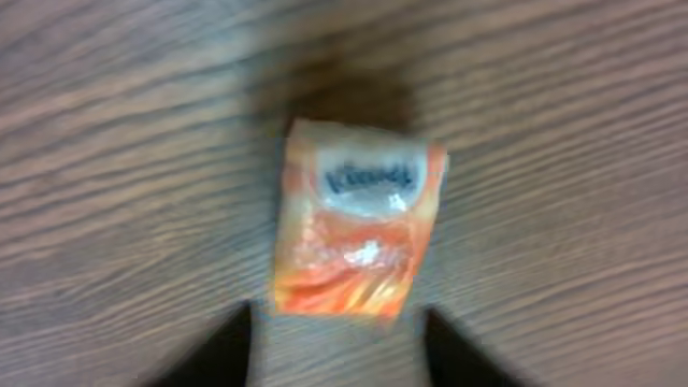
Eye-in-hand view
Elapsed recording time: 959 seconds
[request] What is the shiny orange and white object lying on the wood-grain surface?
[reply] It appears to be a small packet with a glossy wrapper.
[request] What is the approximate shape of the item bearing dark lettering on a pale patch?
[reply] Roughly rectangular
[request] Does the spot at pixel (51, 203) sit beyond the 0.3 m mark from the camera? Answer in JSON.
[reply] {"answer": false}
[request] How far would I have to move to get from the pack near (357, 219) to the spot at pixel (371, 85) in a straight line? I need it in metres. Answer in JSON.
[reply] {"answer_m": 0.051}
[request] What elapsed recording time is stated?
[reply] 959 seconds
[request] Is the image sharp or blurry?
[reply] Blurry
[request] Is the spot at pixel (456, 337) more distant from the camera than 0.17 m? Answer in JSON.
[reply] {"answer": false}
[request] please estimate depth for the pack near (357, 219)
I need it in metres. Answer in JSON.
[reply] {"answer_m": 0.102}
